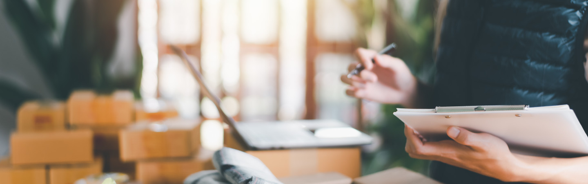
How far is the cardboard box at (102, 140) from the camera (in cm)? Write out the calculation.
Edge pixels: (72, 125), (125, 126)
Physical size ~ 21.2 cm
Size in the image = sqrt((125 - 72)**2 + (126 - 125)**2) = 53 px
Focal length ~ 350 px
Depth = focal length * physical size / size in the image = 350 * 21.2 / 53 = 140.0 cm
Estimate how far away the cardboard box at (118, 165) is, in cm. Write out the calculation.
Edge pixels: (100, 154), (135, 164)
Physical size ~ 15.0 cm
Size in the image = sqrt((135 - 100)**2 + (164 - 154)**2) = 36 px
Depth = focal length * physical size / size in the image = 350 * 15.0 / 36 = 145.8 cm
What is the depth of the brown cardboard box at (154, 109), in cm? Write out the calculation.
Edge pixels: (135, 111), (177, 109)
Physical size ~ 17.7 cm
Size in the image = sqrt((177 - 135)**2 + (111 - 109)**2) = 42 px
Depth = focal length * physical size / size in the image = 350 * 17.7 / 42 = 147.5 cm
